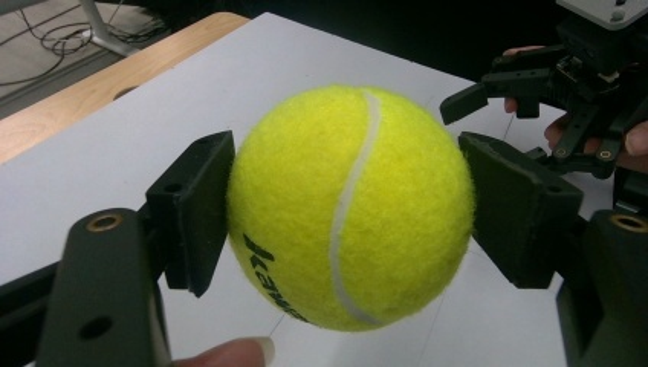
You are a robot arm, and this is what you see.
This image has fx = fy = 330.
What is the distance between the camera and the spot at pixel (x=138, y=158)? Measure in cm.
approximately 31.8 centimetres
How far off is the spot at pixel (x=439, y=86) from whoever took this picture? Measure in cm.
approximately 42.8 centimetres
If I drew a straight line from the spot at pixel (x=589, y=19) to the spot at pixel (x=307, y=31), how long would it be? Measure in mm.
approximately 367 millimetres
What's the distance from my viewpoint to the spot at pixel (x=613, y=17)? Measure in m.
approximately 0.202 metres
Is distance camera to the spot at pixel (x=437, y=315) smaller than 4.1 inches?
no
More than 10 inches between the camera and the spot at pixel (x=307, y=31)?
yes
